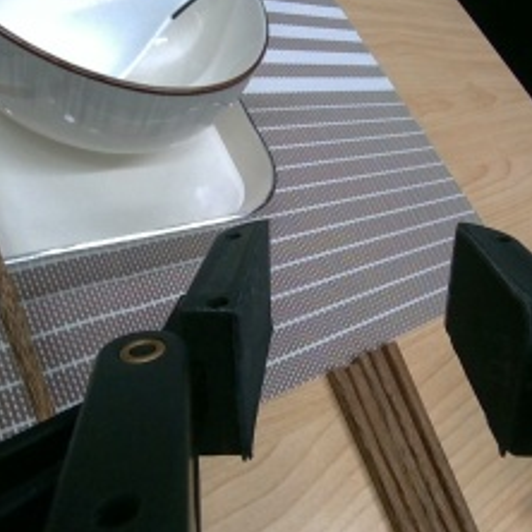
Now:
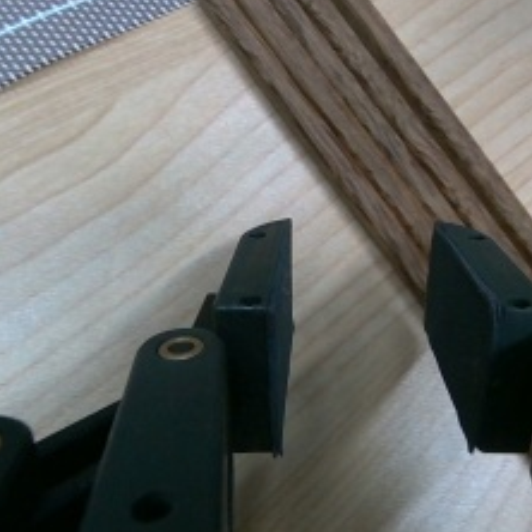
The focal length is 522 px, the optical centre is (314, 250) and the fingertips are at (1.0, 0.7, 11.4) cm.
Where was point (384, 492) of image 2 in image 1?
out of view
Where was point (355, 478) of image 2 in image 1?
out of view
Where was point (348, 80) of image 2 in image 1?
[407, 454]
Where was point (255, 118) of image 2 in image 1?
[352, 466]
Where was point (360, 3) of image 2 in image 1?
[416, 399]
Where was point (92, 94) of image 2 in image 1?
[267, 433]
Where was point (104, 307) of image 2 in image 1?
out of view
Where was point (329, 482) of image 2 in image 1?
out of view
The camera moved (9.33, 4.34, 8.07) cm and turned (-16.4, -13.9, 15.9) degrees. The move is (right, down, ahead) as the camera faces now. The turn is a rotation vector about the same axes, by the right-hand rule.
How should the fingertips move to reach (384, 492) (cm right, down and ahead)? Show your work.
In image 1: out of view, so can't triangulate
Depth by eye ≈ 10.2 cm
Right of the camera = (x - centre x) * depth / focal length = (384 - 314) * 10.2 / 522 = 1.4 cm
Down from the camera = (y - centre y) * depth / focal length = (492 - 250) * 10.2 / 522 = 4.7 cm
Offset = (right, down, depth) - fingertips = (1.4, 4.7, 10.2) - (1.0, 0.7, 11.4) = (0.4, 4.0, -1.2) cm
If I closed now, would that point be between the fingertips? no
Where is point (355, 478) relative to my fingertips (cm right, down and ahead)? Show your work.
In image 1: out of view, so can't triangulate
Depth by eye ≈ 10.2 cm
Right of the camera = (x - centre x) * depth / focal length = (355 - 314) * 10.2 / 522 = 0.8 cm
Down from the camera = (y - centre y) * depth / focal length = (478 - 250) * 10.2 / 522 = 4.5 cm
Offset = (right, down, depth) - fingertips = (0.8, 4.5, 10.2) - (1.0, 0.7, 11.4) = (-0.2, 3.8, -1.2) cm
If I closed now, would that point be between the fingertips? no
